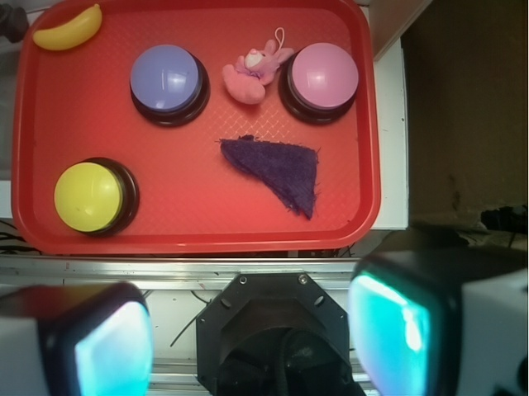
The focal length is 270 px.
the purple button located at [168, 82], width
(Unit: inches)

3.2

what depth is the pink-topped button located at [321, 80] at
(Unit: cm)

28.2

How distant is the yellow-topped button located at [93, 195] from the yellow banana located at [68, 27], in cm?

20.6

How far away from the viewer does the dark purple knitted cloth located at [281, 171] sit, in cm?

29.1

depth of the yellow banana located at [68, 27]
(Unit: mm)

288

